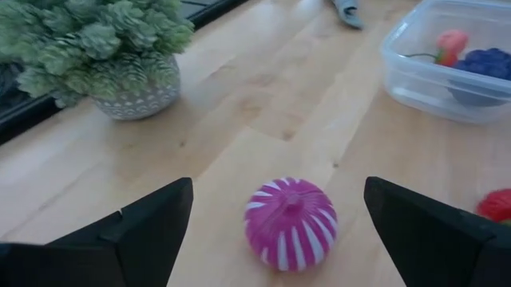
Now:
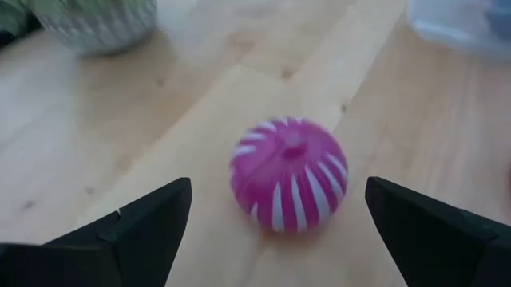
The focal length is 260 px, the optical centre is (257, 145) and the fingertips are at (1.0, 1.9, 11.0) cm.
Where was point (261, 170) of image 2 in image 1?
[269, 222]
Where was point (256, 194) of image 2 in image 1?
[265, 241]
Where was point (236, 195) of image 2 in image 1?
[250, 241]
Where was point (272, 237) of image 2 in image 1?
[279, 275]
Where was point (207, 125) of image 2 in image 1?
[223, 181]
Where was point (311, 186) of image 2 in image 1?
[308, 236]
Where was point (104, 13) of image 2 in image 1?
[142, 91]
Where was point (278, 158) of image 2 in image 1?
[282, 213]
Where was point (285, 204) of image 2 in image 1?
[288, 249]
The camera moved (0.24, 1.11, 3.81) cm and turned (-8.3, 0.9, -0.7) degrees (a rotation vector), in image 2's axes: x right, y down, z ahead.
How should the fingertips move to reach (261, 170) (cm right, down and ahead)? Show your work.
Same point in image 1: (269, 222)
Lens distortion: small
With the camera's turn undone = (269, 222) rotated by (8.3, -0.9, 0.7) degrees = (264, 183)
Disparity in y = 183 − 170 = 13 px
Pixels from centre = 183 − 145 = 38 px
Depth = (focal length × move down − pixels from centre × move ahead) ÷ disparity = (260 × 1.11 − 38 × 3.81) ÷ 13 = (288.6 − 144.78) ÷ 13 = 143.82 ÷ 13 = 11.1 cm
Right of the camera = (x − centre x) × depth ÷ focal length = (261 − 257) × 11.1 ÷ 260 = 0.2 cm
Down from the camera = (y − centre y) × depth ÷ focal length = (170 − 145) × 11.1 ÷ 260 = 1.1 cm
Offset = (right, down, depth) − fingertips = (0.2, 1.1, 11.1) − (1.0, 1.9, 11.0) = (-0.8, -0.8, 0.1) cm
Would the fingertips close on that exact spot? yes
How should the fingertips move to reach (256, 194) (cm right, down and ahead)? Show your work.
Same point in image 1: (265, 241)
Lens distortion: small
With the camera's turn undone = (265, 241) rotated by (8.3, -0.9, 0.7) degrees = (260, 200)
Disparity in y = 200 − 194 = 6 px, too small to triangulate
Estimated depth ≈ 10.7 cm
Right of the camera = (x − centre x) × depth ÷ focal length = (256 − 257) × 10.7 ÷ 260 = 0.0 cm
Down from the camera = (y − centre y) × depth ÷ focal length = (194 − 145) × 10.7 ÷ 260 = 2.0 cm
Offset = (right, down, depth) − fingertips = (0.0, 2.0, 10.7) − (1.0, 1.9, 11.0) = (-1.0, 0.1, -0.3) cm
Would the fingertips close on that exact spot? yes
